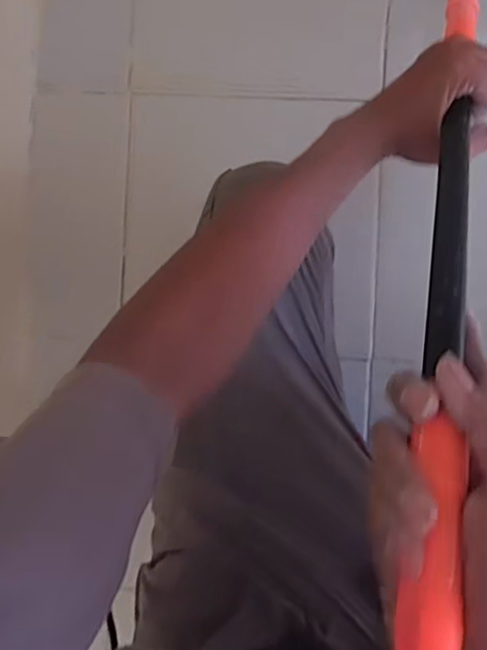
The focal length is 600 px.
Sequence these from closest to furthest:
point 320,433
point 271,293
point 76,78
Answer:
1. point 271,293
2. point 320,433
3. point 76,78

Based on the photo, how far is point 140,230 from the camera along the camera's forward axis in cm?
75.5

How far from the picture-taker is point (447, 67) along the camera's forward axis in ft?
1.359

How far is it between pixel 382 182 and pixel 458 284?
0.366m

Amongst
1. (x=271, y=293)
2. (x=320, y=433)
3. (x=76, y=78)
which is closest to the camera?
(x=271, y=293)

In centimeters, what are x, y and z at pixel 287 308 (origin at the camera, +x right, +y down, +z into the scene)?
(3.9, -2.1, 52.7)

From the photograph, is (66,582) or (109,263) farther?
(109,263)

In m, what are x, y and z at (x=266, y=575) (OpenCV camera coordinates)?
(0.018, 0.162, 0.484)

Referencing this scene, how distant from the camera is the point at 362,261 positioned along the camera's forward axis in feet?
2.335

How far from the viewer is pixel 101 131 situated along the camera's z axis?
0.714m

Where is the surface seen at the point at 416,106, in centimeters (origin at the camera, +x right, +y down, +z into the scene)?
(13.2, -16.7, 42.4)

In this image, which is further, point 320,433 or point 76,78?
point 76,78

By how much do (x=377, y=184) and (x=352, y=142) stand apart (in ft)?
0.871

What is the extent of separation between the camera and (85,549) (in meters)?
0.283

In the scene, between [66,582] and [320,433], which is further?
[320,433]

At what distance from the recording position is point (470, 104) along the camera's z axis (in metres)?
0.445

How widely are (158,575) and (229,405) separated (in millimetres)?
139

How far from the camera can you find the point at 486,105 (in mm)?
440

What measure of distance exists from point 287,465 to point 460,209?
23.4 cm

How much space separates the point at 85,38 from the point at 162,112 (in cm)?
12.9

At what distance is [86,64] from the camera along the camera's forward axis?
2.252ft

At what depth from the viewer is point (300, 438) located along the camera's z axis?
49.9cm

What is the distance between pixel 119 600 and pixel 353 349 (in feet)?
1.097
